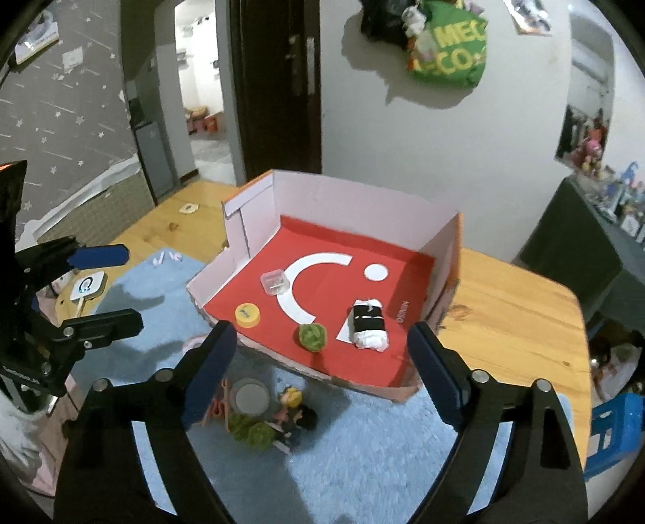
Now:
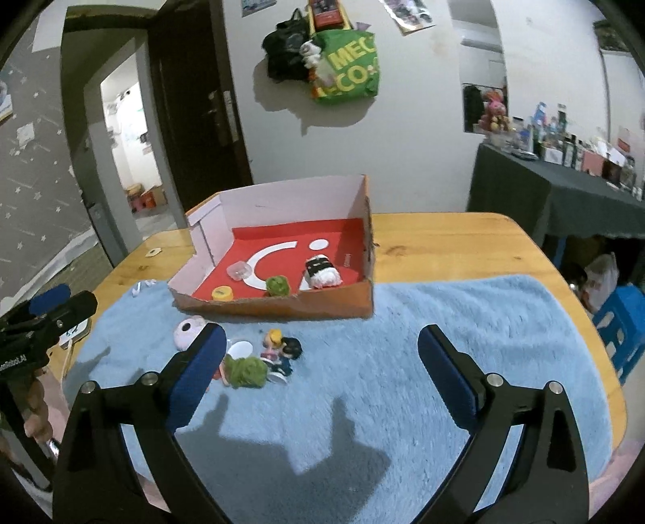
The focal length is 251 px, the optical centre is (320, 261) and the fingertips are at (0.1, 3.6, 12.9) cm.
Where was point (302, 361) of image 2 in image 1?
[312, 435]
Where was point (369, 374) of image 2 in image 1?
[372, 469]
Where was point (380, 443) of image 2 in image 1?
out of view
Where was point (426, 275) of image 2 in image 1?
[477, 361]
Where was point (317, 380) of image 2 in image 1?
[321, 459]
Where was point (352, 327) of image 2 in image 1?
[377, 413]
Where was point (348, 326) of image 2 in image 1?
[375, 410]
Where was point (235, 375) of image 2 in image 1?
[238, 435]
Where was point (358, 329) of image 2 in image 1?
[383, 417]
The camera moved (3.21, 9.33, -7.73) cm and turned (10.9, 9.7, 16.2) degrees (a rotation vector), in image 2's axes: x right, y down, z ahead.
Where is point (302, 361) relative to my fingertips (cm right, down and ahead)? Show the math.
Same point in image 1: (312, 435)
Lens distortion: too large to triangulate
Depth by eye: about 23.7 cm
Right of the camera: about -1.8 cm
Down from the camera: about 10.0 cm
Offset = (right, down, depth) - fingertips = (-1.8, 10.0, 23.7) - (0.1, 3.6, 12.9) = (-1.9, 6.4, 10.8) cm
Between the fingers? no
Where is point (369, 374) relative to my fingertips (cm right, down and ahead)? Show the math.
Same point in image 1: (372, 469)
Lens distortion: too large to triangulate
Depth by eye: about 21.4 cm
Right of the camera: about 4.5 cm
Down from the camera: about 10.5 cm
Offset = (right, down, depth) - fingertips = (4.5, 10.5, 21.4) - (0.1, 3.6, 12.9) = (4.4, 6.9, 8.5) cm
Between the fingers? no
